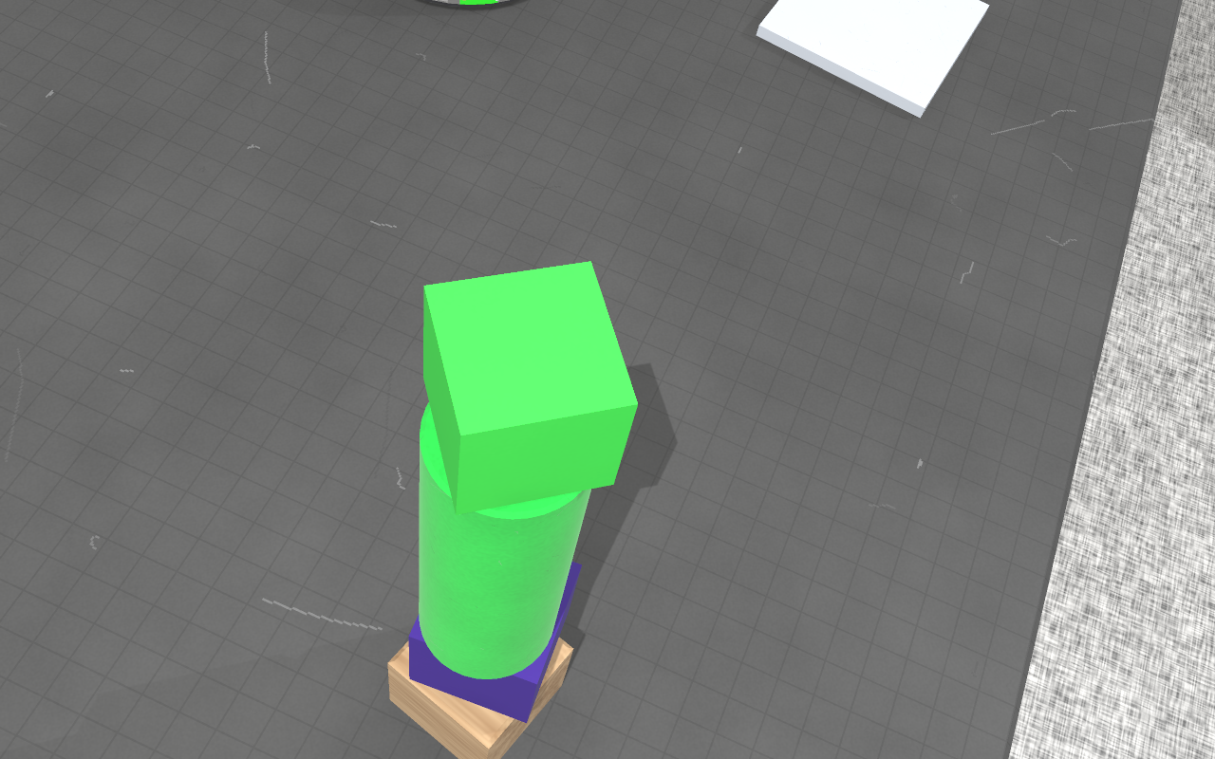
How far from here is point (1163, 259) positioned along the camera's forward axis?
65.14 inches

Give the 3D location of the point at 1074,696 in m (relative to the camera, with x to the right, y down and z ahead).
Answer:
(0.498, 0.339, 1.308)

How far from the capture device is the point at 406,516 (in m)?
0.337

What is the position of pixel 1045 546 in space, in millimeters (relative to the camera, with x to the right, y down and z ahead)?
(128, 49, 359)

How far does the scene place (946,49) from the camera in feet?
1.504

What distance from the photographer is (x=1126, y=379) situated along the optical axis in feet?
5.050

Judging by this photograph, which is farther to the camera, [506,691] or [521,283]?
[506,691]

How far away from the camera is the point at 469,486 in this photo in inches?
7.05

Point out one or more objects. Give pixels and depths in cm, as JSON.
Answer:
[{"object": "block", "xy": [525, 385], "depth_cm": 17.1}]

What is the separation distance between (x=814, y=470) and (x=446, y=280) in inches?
4.97

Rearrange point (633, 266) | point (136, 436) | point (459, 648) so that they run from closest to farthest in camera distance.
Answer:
point (459, 648) < point (136, 436) < point (633, 266)

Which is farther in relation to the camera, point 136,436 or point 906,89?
point 906,89

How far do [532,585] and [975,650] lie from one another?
0.568ft

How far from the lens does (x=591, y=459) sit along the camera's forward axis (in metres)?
0.183

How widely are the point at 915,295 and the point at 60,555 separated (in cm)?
26.7

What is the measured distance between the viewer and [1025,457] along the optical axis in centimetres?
37.4

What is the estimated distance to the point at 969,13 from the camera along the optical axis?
1.544 feet

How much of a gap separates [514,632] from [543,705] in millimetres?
85
